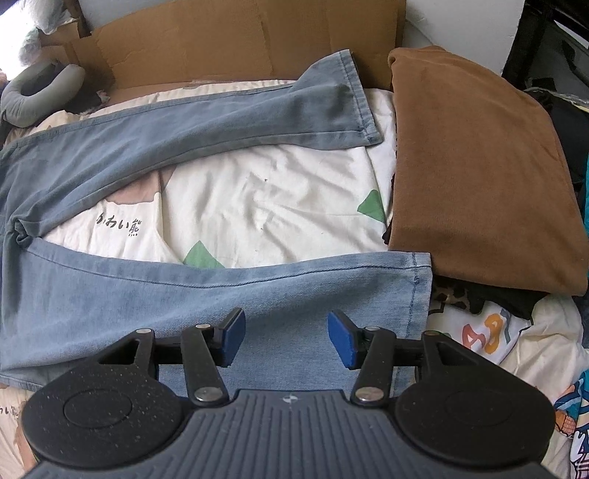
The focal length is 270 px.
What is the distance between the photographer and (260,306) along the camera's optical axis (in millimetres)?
240

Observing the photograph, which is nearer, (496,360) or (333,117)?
(496,360)

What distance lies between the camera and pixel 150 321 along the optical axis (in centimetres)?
25.9

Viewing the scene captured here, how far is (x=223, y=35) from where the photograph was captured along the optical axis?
0.419m

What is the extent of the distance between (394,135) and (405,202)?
172mm

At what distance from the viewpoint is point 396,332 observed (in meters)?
0.224

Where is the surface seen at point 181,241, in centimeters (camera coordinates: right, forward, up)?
(-13.2, 31.5, 1.3)

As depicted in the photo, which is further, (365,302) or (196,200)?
(196,200)

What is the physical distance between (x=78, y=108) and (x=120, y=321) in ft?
2.107

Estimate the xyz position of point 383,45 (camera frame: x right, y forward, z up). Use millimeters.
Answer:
(155, 350, 348)

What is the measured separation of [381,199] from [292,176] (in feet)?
0.378

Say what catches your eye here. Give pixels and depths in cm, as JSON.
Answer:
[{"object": "folded brown garment", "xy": [479, 165], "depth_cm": 22.3}, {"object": "jeans", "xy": [257, 295], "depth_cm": 24.3}]

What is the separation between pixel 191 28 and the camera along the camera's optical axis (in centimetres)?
41.4

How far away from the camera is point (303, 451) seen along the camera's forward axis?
0.142 feet

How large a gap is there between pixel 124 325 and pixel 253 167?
26.0cm

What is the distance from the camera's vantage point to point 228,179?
35.5 centimetres

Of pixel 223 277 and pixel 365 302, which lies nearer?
pixel 365 302

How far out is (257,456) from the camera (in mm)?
41
